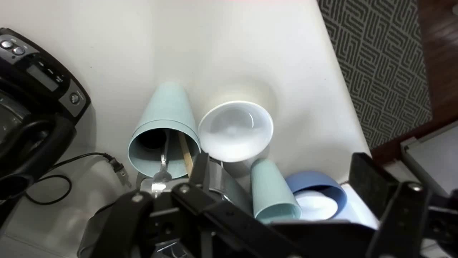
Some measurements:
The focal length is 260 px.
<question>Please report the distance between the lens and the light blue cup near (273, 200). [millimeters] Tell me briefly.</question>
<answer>449 millimeters from the camera.</answer>
